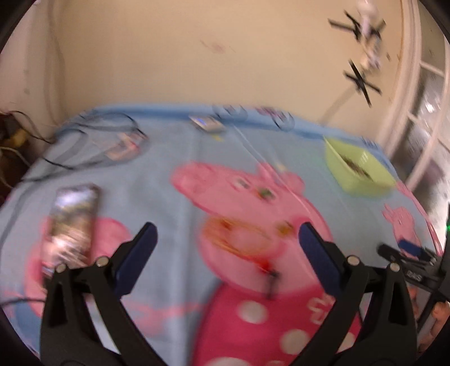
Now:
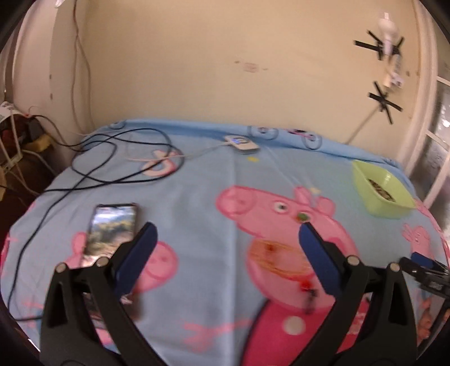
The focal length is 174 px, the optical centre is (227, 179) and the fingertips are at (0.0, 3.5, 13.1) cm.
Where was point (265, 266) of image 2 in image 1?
[220, 245]
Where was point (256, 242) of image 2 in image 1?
[211, 220]
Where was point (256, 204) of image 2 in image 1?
[213, 180]
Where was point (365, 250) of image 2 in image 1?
[338, 230]
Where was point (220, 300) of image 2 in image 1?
[169, 281]
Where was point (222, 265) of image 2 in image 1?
[172, 244]
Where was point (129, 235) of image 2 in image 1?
[89, 217]
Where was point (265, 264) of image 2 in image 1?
[220, 243]
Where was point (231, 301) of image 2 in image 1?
[181, 282]
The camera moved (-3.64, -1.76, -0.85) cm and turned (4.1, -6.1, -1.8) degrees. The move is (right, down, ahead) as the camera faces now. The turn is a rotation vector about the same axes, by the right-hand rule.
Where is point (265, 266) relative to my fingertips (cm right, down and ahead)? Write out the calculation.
Same point in image 1: (220, 245)
Lens distortion: too large to triangulate
Depth ≈ 18.2 cm
Right of the camera ≈ 4.5 cm
Down from the camera ≈ 10.2 cm
From the fingertips = (right, down, depth) − fingertips = (4.5, 10.2, 18.2) − (0.0, 3.5, 13.1) = (4.5, 6.7, 5.1) cm
Between the fingers? no
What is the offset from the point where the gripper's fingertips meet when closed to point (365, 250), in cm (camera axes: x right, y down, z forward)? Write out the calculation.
Same point in image 1: (338, 230)
Lens distortion: too large to triangulate
Depth ≈ 19.4 cm
Right of the camera ≈ 22.2 cm
Down from the camera ≈ 11.5 cm
From the fingertips = (right, down, depth) − fingertips = (22.2, 11.5, 19.4) − (0.0, 3.5, 13.1) = (22.2, 8.0, 6.3) cm
Between the fingers? no
